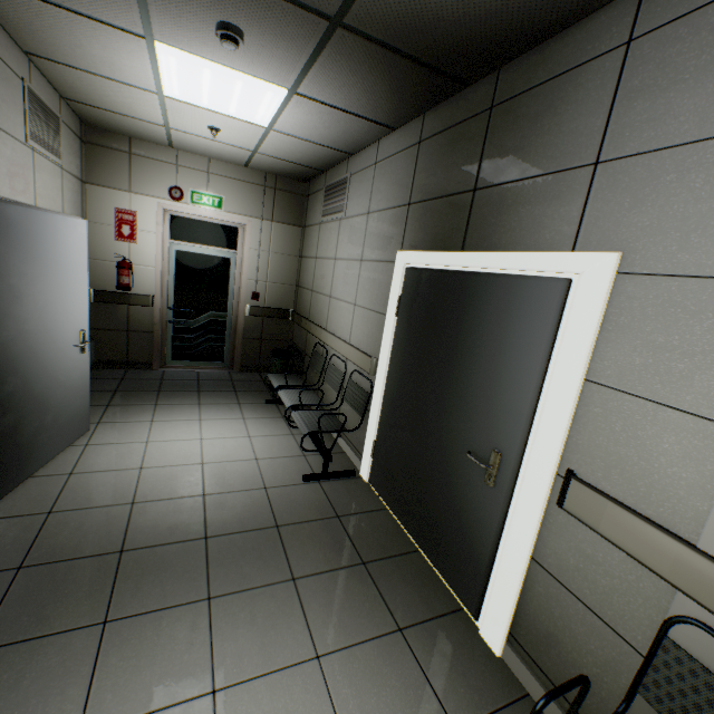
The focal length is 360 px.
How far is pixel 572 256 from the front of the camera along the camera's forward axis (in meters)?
1.70

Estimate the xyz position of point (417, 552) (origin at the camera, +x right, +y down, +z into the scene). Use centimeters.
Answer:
(46, 147, 267)

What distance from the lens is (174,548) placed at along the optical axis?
2.38 metres

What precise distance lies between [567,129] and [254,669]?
3089mm

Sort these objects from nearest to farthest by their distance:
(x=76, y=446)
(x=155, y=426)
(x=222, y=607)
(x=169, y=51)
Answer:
1. (x=222, y=607)
2. (x=169, y=51)
3. (x=76, y=446)
4. (x=155, y=426)

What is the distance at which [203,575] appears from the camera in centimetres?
221

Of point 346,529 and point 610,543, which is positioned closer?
point 610,543

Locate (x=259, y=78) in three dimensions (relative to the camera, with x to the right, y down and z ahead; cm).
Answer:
(-76, -217, 279)

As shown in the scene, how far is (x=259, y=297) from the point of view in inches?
239

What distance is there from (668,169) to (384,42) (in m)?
1.73

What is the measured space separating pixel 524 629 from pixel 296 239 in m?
5.79

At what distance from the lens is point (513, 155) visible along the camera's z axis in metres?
2.09

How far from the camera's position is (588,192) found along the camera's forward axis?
168 centimetres

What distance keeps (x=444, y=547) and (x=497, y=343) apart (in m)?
1.43

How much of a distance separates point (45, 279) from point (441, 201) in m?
3.06

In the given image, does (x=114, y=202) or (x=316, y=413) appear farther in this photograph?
(x=114, y=202)

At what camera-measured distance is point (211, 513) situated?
9.02 feet

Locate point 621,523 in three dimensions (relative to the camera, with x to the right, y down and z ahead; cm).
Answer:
(108, 68, 146)

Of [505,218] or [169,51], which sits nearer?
[505,218]

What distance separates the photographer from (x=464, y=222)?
2.44 m

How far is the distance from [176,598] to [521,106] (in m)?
3.44

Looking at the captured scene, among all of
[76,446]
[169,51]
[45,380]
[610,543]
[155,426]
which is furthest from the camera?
[155,426]

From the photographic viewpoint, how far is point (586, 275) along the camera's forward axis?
64.3 inches
